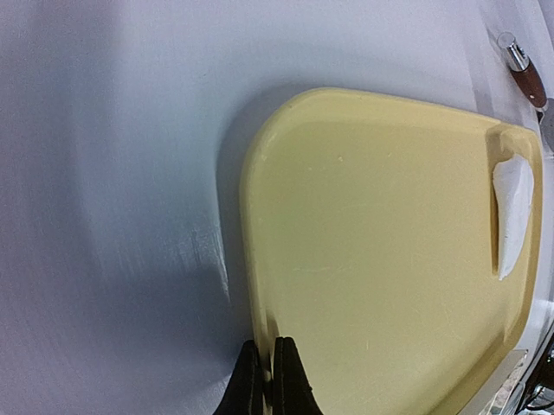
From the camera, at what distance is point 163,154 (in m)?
0.08

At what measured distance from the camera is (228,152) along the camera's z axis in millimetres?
92

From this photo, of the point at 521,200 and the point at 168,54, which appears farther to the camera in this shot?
the point at 521,200

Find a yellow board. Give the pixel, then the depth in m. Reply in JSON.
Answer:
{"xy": [372, 259], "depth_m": 0.115}

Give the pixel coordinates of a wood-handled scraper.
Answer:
[526, 78]

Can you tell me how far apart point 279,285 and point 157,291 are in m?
0.04

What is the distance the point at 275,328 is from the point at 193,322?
0.095 feet

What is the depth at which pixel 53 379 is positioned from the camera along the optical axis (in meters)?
0.07

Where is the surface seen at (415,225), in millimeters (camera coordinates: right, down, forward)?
(69, 11, 127)

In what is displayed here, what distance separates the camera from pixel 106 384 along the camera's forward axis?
3.01 inches

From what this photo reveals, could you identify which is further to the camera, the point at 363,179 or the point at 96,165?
the point at 363,179

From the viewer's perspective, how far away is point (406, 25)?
0.417ft

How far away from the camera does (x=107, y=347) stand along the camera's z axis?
0.08 m

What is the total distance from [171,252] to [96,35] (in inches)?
2.88

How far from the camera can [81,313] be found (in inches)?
2.91

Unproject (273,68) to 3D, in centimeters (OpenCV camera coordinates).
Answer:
(0.2, -4.7, 9.7)

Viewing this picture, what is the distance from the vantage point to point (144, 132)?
0.08 meters

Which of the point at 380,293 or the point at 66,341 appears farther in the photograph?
the point at 380,293

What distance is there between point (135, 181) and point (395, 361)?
0.481ft
